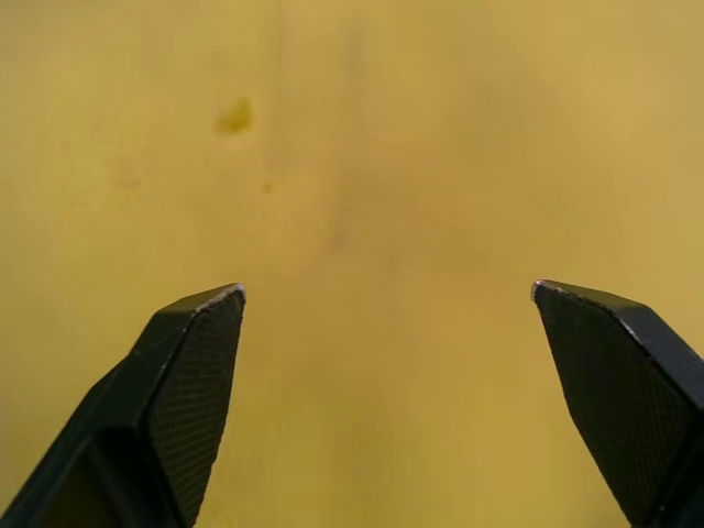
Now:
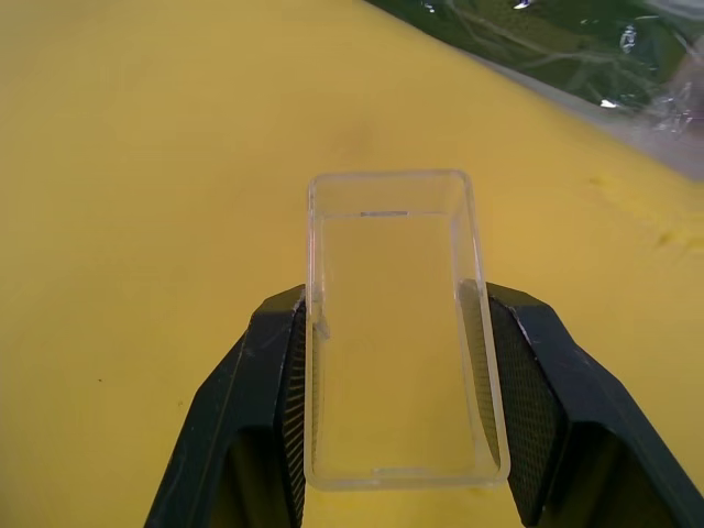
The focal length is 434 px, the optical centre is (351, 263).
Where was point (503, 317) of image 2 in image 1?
on the gripper
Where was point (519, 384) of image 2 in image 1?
on the gripper
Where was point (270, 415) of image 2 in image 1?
on the gripper
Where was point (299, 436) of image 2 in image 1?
on the gripper
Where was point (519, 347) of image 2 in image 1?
on the gripper
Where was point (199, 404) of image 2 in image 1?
on the gripper
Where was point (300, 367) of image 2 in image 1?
on the gripper
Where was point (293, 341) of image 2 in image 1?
on the gripper
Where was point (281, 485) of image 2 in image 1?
on the gripper
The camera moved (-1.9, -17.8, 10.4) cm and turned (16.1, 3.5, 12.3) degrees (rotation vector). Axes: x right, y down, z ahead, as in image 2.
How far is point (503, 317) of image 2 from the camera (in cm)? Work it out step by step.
Same point in image 1: it moves with the camera, so can't triangulate
Depth by eye ~ 7.8 cm
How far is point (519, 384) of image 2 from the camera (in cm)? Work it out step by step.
Same point in image 1: it moves with the camera, so can't triangulate
Depth by eye ~ 7.0 cm
